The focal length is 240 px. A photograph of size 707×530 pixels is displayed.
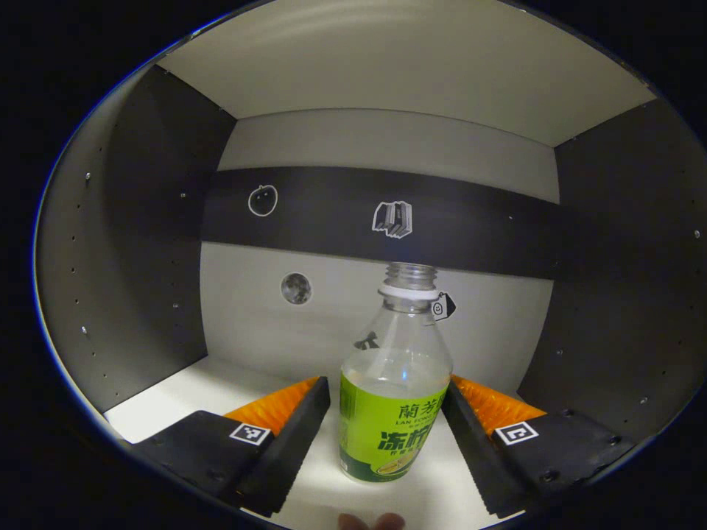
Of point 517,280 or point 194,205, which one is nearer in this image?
point 517,280

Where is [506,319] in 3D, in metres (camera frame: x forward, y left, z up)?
(0.219, -0.171, -0.070)

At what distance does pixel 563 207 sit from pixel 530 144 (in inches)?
4.14

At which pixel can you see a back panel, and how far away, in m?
(385, 213), 0.234 m

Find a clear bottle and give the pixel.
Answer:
[394, 383]

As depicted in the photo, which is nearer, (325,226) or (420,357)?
(420,357)

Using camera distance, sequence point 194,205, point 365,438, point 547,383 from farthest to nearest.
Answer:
point 194,205
point 547,383
point 365,438

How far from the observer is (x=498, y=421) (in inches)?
2.72

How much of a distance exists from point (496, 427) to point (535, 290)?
0.22m

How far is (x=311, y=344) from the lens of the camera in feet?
0.82

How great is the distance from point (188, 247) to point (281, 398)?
0.26 metres

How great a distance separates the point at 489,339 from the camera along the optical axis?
8.75 inches

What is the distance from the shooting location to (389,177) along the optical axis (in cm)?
23.3

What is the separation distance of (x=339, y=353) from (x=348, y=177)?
22.1 cm

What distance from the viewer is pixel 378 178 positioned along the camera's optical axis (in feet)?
0.77

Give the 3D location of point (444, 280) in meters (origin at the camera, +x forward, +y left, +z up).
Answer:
(0.230, -0.094, -0.018)

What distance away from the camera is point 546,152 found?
202mm

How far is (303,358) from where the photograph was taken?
25.4cm

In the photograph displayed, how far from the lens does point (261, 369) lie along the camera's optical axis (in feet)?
0.87

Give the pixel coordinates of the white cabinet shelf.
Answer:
[164, 401]
